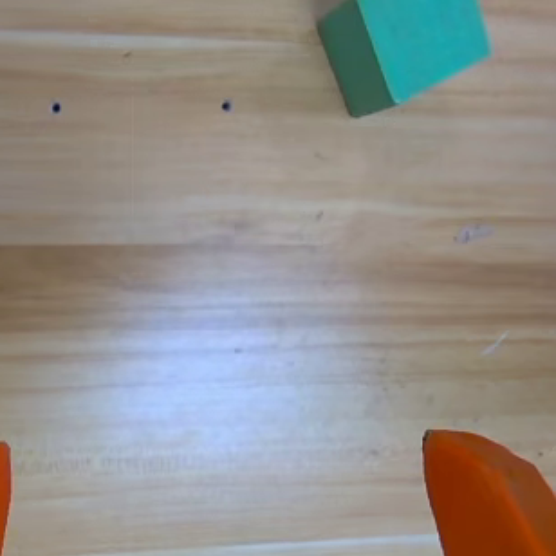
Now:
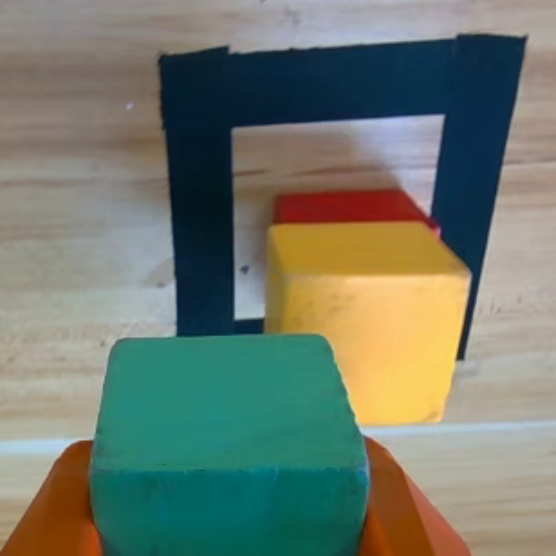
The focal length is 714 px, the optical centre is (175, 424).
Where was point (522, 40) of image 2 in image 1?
out of view
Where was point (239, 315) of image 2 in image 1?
out of view
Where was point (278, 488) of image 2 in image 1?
out of view
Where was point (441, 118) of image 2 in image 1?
out of view
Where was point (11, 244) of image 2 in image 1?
[503, 381]
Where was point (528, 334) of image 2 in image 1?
out of view
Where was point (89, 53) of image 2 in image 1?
out of view
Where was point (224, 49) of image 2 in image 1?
out of view
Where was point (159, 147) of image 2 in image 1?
out of view
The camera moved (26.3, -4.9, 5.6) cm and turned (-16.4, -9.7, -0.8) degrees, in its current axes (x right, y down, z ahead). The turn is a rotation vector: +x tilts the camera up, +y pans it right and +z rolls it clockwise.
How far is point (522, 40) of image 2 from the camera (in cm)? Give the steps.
Same point in image 1: out of view, so can't triangulate
Depth ≈ 19.6 cm
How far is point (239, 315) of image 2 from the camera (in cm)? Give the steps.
Same point in image 1: out of view, so can't triangulate
Depth ≈ 24.3 cm
